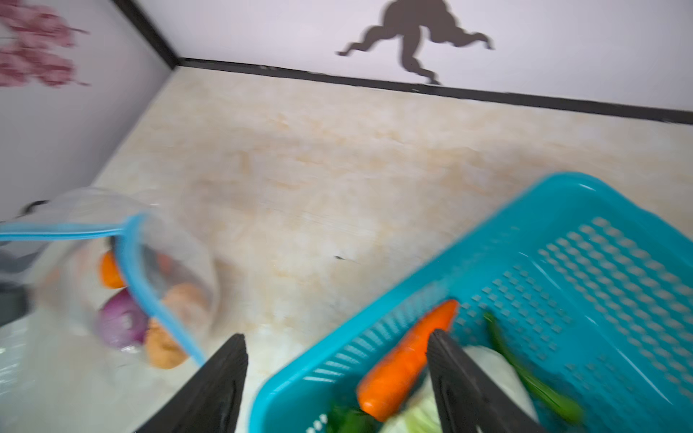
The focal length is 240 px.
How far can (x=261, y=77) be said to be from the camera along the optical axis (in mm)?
515

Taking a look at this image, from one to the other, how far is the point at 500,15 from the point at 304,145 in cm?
32.9

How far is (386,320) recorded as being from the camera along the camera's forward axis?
0.722ft

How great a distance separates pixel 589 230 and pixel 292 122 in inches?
16.46

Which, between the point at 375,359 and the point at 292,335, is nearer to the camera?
the point at 375,359

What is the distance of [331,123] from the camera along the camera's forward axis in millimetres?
427

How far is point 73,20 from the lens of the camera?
46.4cm

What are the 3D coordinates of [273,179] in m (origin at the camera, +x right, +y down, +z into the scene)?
(-0.106, -0.041, 0.407)

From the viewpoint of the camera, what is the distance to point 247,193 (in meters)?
0.406

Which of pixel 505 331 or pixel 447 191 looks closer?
pixel 505 331

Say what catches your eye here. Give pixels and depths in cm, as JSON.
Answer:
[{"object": "carrot", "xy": [405, 360], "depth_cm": 24.9}]

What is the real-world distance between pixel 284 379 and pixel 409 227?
0.721 feet

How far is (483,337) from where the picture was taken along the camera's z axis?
0.265 m

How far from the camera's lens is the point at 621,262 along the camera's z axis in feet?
0.692

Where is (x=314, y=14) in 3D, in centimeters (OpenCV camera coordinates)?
(-3.7, -30.8, 41.9)

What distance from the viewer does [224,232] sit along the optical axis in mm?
385

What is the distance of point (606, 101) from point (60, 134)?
95.7 cm
